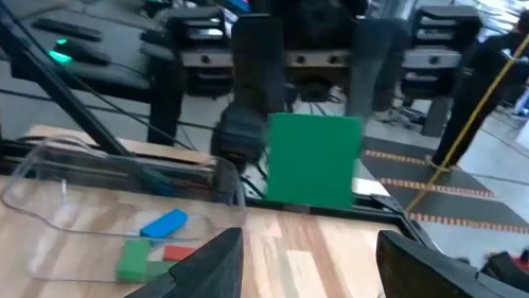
> After turning this image 90 degrees to the left, is the red block at pixel (173, 252) in the top or bottom half?
bottom
> If the chunky green block at pixel (130, 267) were removed, would the number of items to the right of the gripper, from the camera's view, go down?
no
